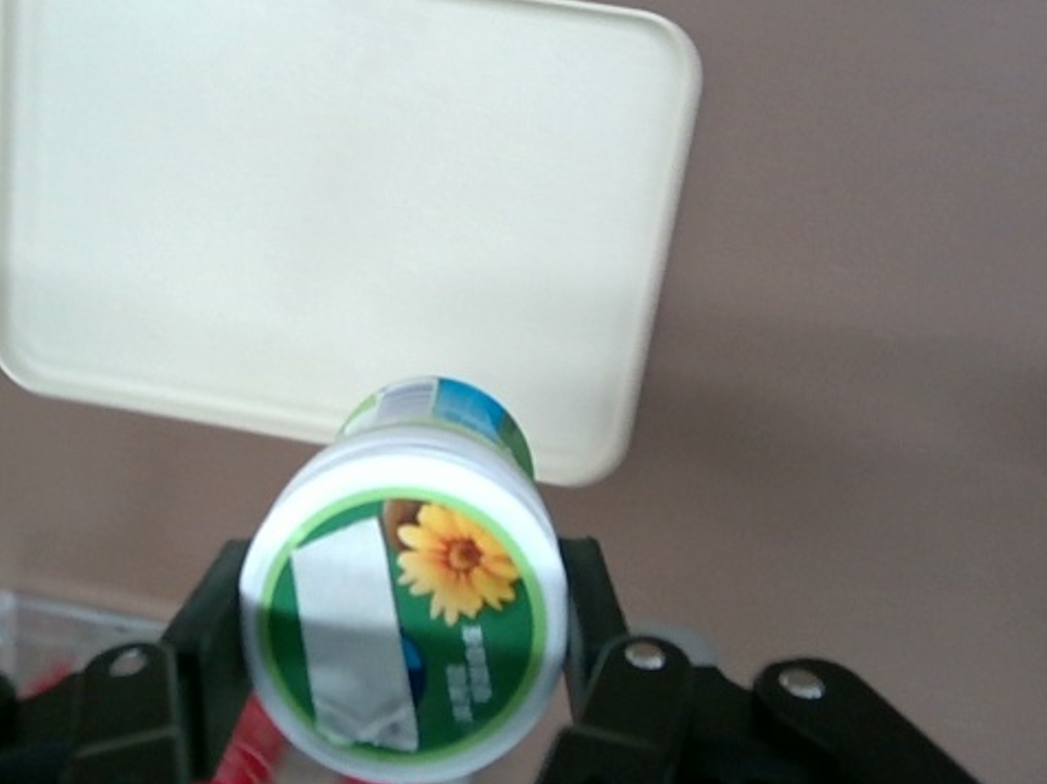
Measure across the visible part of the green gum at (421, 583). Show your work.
True size ≈ 5.2 cm
Endpoints: (242, 639), (557, 542)
Apparent size = √((557 - 242)² + (639 - 542)²) = 330 px
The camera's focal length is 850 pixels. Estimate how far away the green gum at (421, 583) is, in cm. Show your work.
Distance from the camera = focal length · true size / apparent size = 850 · 5.2 / 330 = 13.4 cm
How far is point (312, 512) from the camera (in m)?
0.132
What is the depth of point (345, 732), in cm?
13.4
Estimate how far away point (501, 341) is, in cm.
49.0
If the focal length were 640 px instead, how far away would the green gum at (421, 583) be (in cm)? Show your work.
Distance from the camera = focal length · true size / apparent size = 640 · 5.2 / 330 = 10.1 cm
